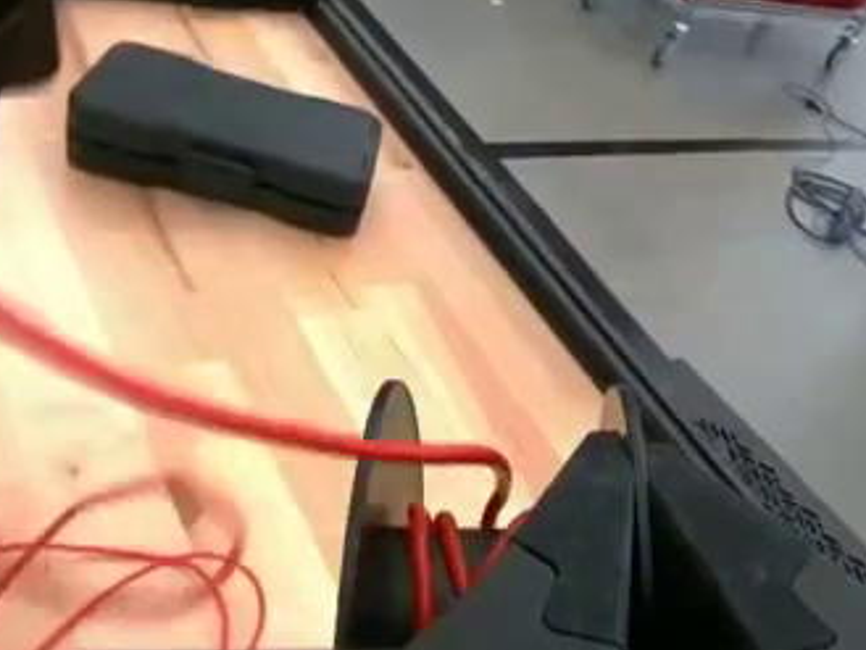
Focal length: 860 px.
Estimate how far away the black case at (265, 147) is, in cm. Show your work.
Actual size: about 15.6 cm
Endpoints: (69, 96), (372, 175)
Size in pixels = sqrt((372 - 69)^2 + (175 - 96)^2) = 313 px
Distance = focal length * actual size / size in pixels = 860 * 15.6 / 313 = 42.9 cm
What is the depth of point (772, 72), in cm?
340.0
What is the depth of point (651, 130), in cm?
260.5
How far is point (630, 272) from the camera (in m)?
1.999
